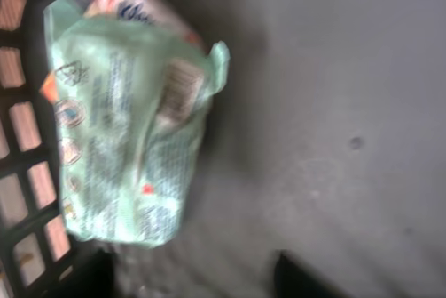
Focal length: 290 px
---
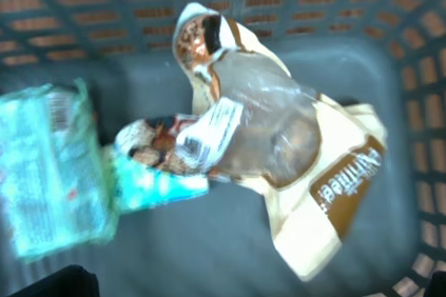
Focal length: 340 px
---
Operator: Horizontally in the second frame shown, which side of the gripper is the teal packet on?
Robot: left
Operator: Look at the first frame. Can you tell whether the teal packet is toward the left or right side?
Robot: left
